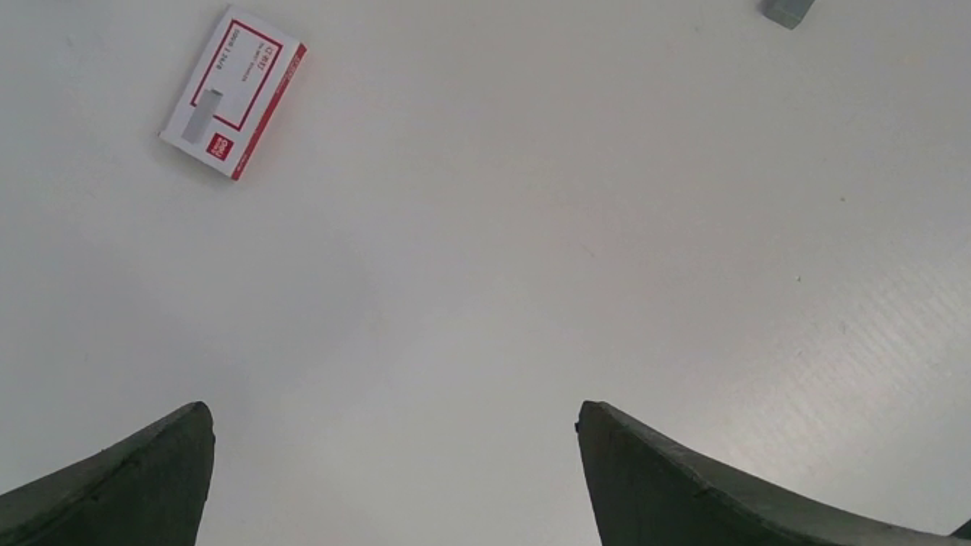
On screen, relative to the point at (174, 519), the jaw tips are higher.
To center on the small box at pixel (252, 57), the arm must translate left.
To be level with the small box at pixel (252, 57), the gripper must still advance 19.5 centimetres.
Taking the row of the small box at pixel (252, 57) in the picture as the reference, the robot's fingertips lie below it.
